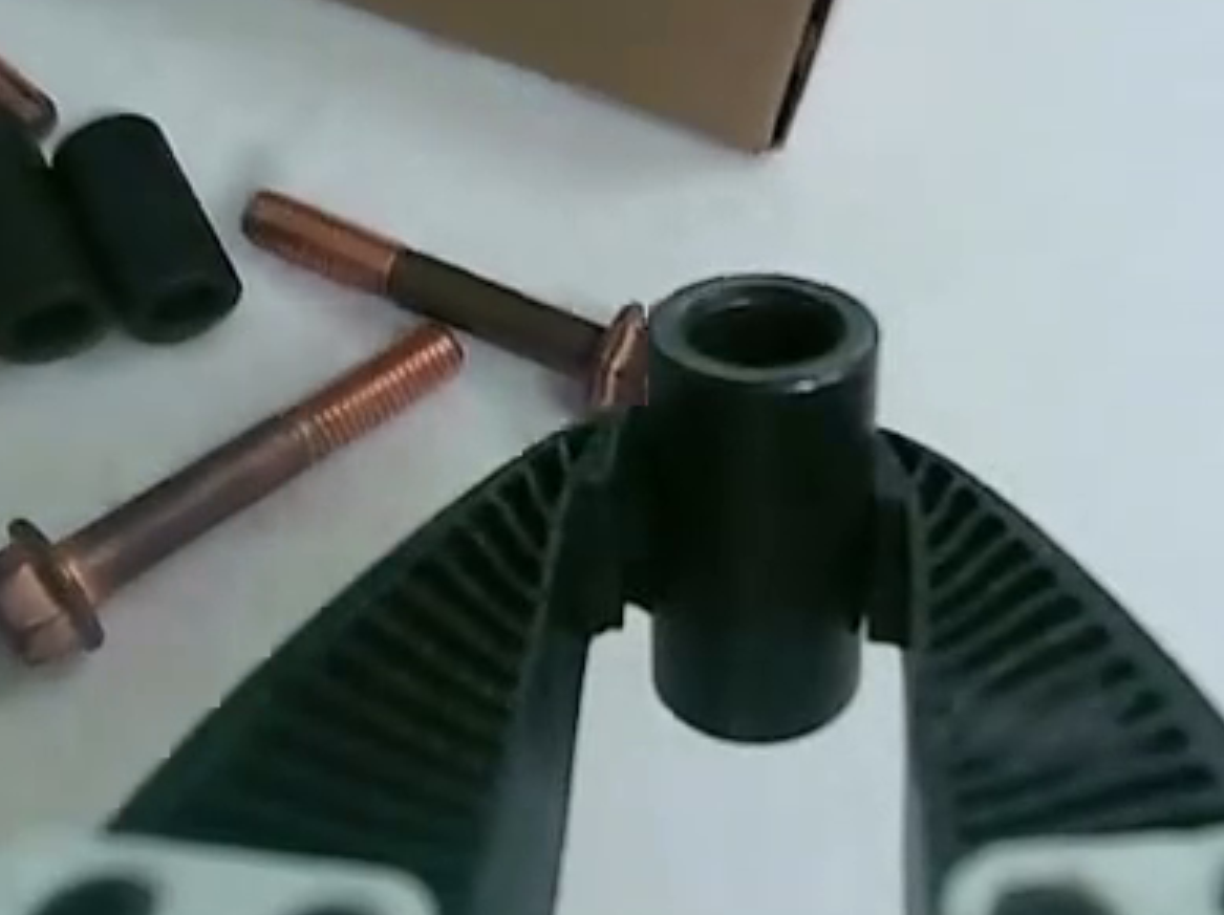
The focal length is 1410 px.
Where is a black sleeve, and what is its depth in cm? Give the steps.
Position in the image: (759, 602)
Endpoints: (769, 275), (769, 743)
Span in the image = 743 - 275 = 468 px
Actual span ~ 4.4 cm
Depth = focal length * actual span / span in the image = 1410 * 4.4 / 468 = 13.3 cm
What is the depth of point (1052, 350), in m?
0.27
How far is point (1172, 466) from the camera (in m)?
0.26
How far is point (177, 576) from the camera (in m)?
0.21
